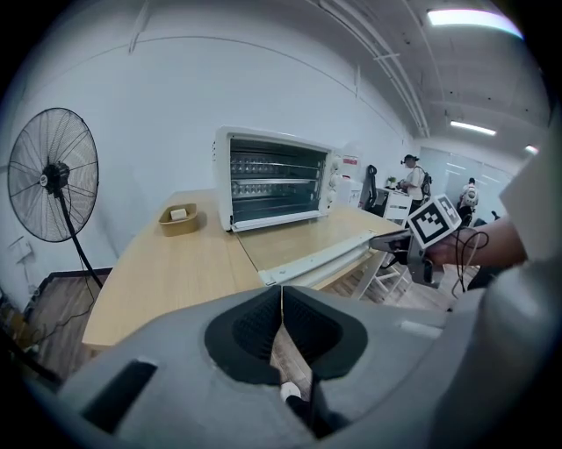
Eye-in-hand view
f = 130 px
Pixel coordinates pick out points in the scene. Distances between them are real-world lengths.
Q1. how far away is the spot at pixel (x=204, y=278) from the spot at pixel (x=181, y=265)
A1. 0.070 metres

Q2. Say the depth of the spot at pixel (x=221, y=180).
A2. 0.287 metres

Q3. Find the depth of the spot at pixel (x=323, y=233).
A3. 0.402 metres

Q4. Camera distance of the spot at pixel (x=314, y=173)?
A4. 0.452 metres

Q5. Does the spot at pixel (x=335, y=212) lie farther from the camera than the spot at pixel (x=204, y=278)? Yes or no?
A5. yes

